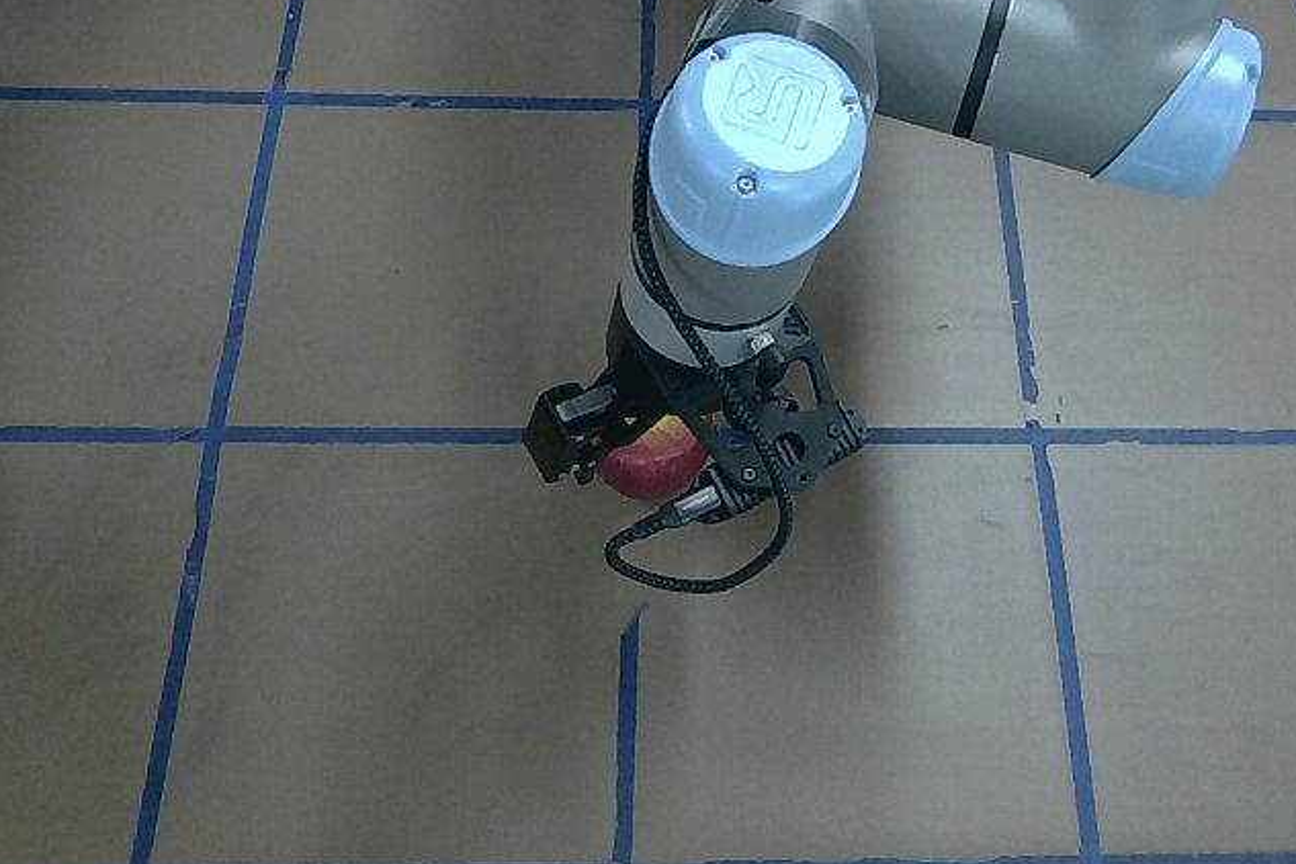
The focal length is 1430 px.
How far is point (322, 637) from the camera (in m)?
0.79
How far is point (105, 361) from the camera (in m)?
0.86
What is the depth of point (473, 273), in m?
0.91
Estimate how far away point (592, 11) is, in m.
1.00
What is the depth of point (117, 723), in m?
0.76
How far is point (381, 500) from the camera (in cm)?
82.9
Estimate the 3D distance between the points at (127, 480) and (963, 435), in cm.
49.2
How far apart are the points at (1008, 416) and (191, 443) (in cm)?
48.7
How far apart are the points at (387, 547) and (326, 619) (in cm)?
5.0
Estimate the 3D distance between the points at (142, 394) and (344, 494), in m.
0.14
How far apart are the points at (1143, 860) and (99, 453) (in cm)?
62.6
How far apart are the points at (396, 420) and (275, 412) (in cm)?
7.2
